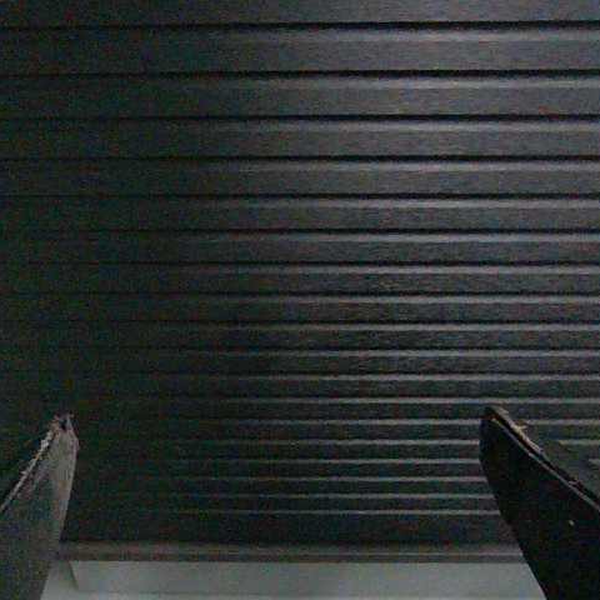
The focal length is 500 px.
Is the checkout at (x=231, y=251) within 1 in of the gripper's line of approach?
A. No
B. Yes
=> A
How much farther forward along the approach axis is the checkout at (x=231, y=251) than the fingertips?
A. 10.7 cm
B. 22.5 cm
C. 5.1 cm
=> B
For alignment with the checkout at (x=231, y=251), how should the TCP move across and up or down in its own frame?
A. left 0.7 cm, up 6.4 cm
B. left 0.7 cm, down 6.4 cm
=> B
